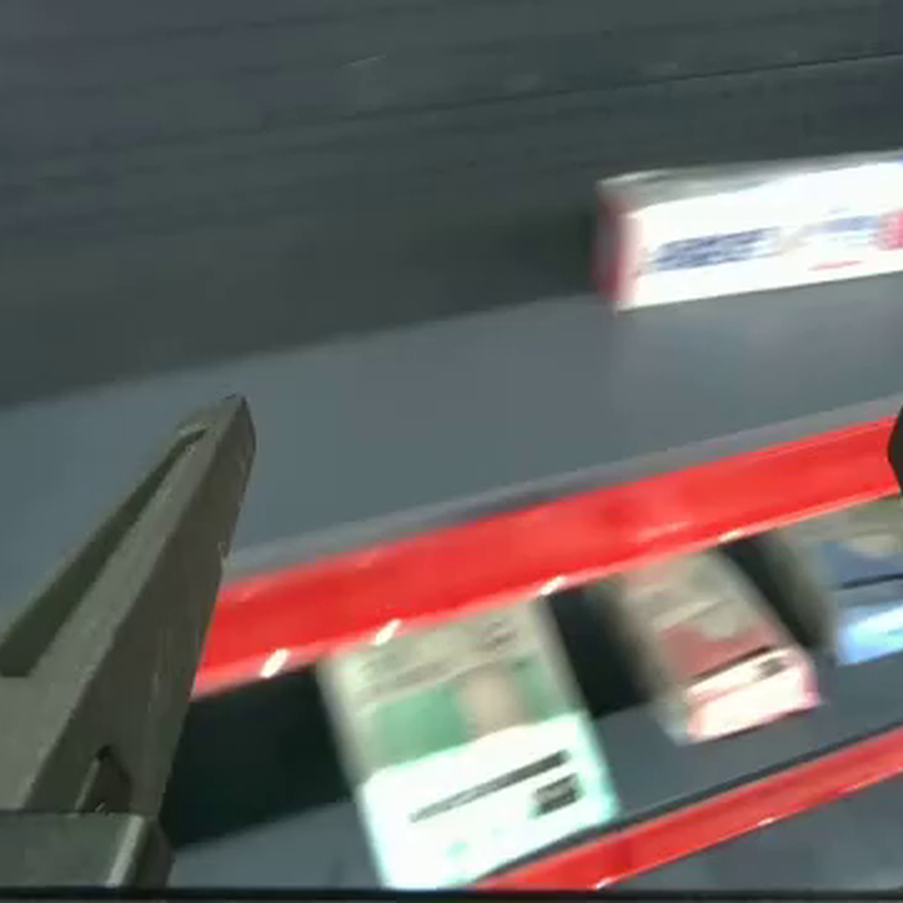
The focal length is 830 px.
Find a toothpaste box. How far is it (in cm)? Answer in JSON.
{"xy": [748, 227], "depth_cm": 43.2}
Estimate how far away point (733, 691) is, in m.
0.707
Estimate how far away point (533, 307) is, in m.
0.462
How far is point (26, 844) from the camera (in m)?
0.063
